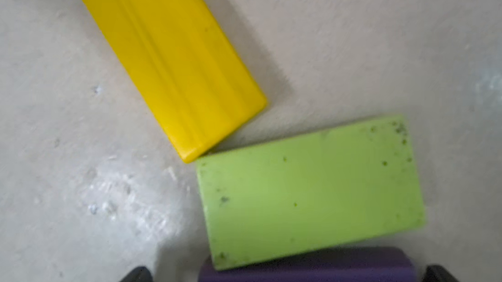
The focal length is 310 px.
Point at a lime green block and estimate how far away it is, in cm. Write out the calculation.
Position in the image: (306, 193)
Edge pixels: (205, 215), (416, 169)
Size in pixels = √((416 - 205)² + (215 - 169)²) = 216 px
Real size ≈ 6.1 cm
Depth = focal length × real size / size in pixels = 310 × 6.1 / 216 = 8.8 cm
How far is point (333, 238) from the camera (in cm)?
8.8
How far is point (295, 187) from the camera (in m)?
0.088
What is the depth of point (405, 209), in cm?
8.7
